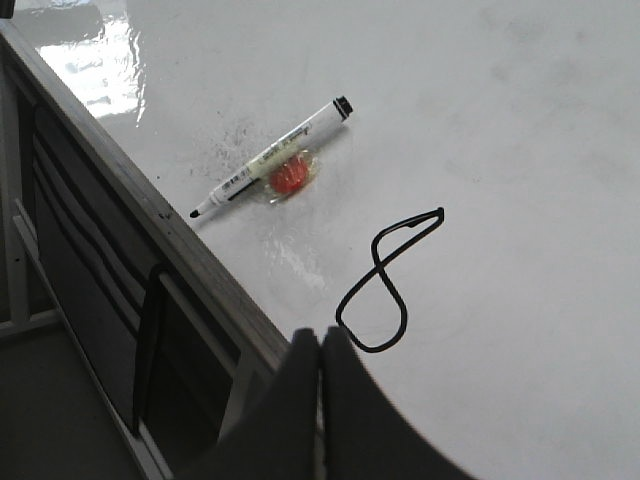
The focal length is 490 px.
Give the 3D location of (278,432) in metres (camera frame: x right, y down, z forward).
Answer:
(-0.007, 0.030, 0.073)

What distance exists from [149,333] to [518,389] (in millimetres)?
433

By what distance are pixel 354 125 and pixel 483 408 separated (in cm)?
20.1

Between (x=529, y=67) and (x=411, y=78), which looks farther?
(x=411, y=78)

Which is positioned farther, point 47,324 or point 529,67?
point 47,324

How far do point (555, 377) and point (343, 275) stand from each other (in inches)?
5.01

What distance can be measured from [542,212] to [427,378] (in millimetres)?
110

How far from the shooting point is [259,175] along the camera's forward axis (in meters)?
0.344

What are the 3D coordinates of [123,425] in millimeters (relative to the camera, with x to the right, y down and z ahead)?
(-275, 268, 677)

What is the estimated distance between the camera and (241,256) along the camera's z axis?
0.344 metres

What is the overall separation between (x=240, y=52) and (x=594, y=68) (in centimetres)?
27.6

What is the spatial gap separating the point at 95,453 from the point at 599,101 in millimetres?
1155

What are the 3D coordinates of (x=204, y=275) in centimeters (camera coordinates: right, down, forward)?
(-8.4, 3.2, 34.4)

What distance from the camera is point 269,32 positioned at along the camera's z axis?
0.423 m

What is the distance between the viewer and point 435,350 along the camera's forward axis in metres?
0.265

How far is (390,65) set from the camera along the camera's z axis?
13.98 inches

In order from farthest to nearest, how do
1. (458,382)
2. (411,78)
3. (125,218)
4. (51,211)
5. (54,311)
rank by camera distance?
(54,311)
(51,211)
(125,218)
(411,78)
(458,382)

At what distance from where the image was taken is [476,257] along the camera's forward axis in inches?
10.84

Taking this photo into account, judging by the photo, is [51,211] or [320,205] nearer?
[320,205]

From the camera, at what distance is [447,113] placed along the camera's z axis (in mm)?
320

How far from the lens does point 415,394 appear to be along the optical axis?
0.260m

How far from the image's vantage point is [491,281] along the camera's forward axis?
26.7 cm

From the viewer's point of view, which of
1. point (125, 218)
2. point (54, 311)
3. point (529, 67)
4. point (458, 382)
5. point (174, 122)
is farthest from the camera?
point (54, 311)
